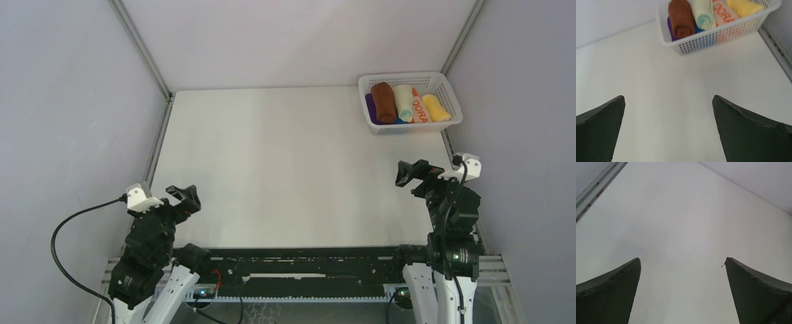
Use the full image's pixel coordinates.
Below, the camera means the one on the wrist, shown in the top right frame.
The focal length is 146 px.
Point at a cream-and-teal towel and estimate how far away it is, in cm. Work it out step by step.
Pixel: (703, 13)
Endpoints: (693, 15), (713, 12)
Size in the image = √((713 - 693)² + (15 - 12)²) = 20 px
Real size ≈ 6.2 cm
Distance = focal length · real size / size in the image = 146 · 6.2 / 20 = 45.3 cm
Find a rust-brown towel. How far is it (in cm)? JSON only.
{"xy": [680, 17], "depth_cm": 44.8}
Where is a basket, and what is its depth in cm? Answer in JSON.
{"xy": [715, 37], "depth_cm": 45.6}
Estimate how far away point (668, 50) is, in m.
0.552
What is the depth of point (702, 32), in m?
0.429
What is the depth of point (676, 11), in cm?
47.3
